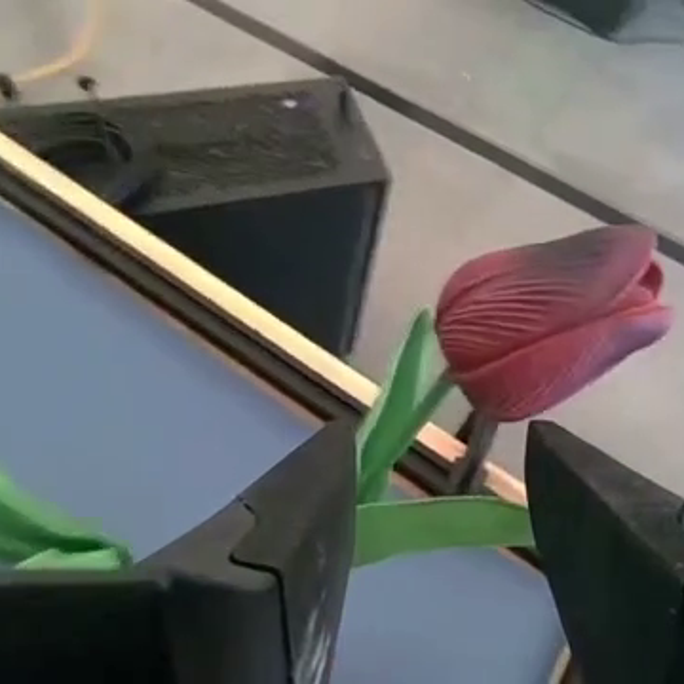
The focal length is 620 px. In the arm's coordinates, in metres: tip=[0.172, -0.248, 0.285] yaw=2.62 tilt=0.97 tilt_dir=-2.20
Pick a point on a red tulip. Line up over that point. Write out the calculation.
Red tulip: at (551, 310)
Where the gripper would land: (319, 667)
Gap right in the picture ≈ 0.022 m
Gap up in the picture ≈ 0.029 m
Picture right, in the arm's axes = (cos(yaw), sin(yaw)) = (cos(2.62), sin(2.62)) = (-0.867, 0.498)
Picture up, in the arm's axes = (-sin(yaw), cos(yaw)) = (-0.498, -0.867)
Move = gap right · picture right + gap up · picture up = 0.022 · (-0.867, 0.498) + 0.029 · (-0.498, -0.867) = (-0.034, -0.014) m
Target = tip + move = (0.172, -0.248) + (-0.034, -0.014) = (0.138, -0.262) m
Distance to move = √((-0.034)² + (-0.014)²) = 0.037 m
Already lined up (within 0.02 m)? 0.037 ≥ 0.02, so no
